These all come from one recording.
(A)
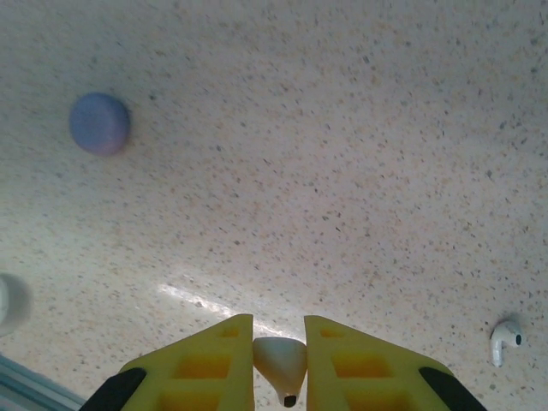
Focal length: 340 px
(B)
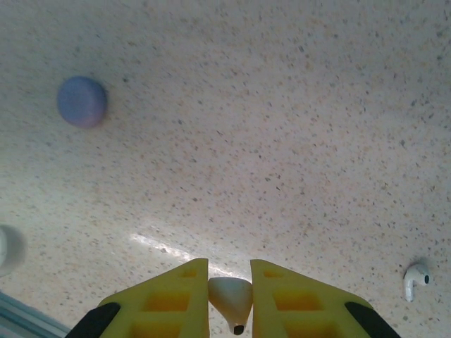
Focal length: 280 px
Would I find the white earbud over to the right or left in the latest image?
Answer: right
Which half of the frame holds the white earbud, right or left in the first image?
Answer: right
